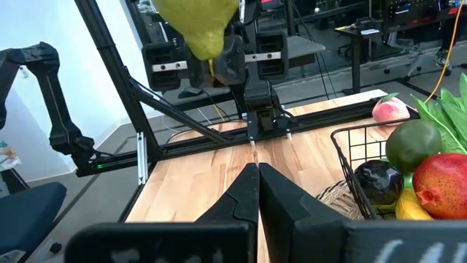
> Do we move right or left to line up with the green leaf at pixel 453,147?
Right.
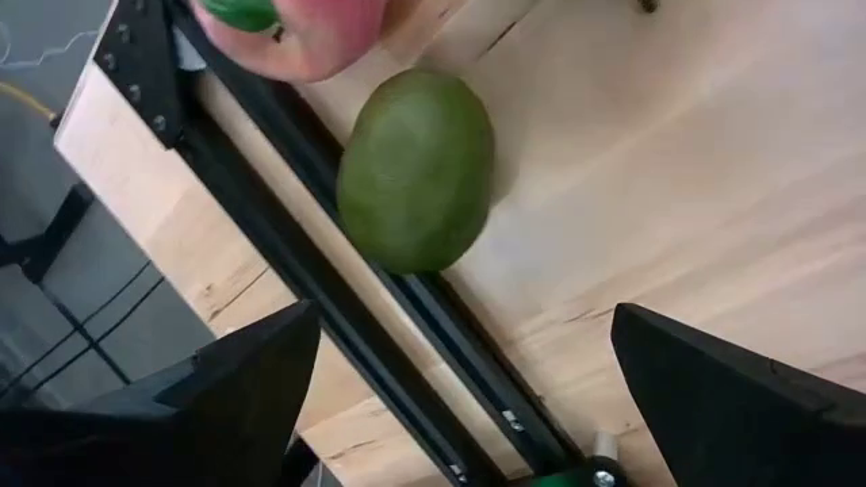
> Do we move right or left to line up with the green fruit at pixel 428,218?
Left.
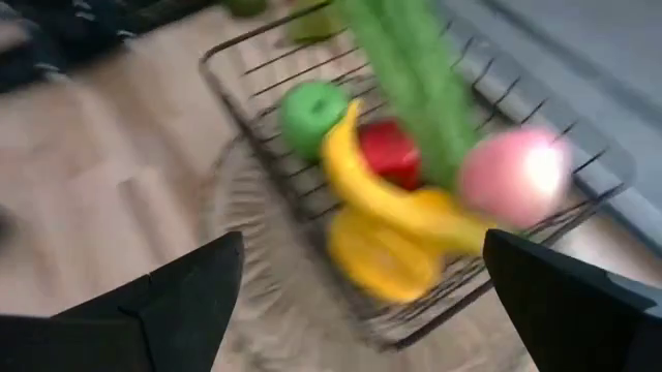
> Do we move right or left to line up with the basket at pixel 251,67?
Left.
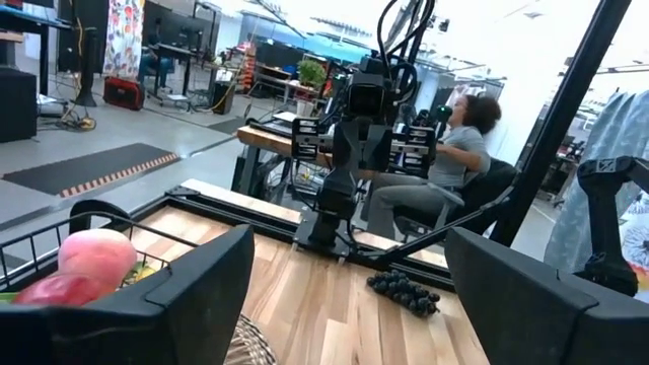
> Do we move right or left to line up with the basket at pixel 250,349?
Left.
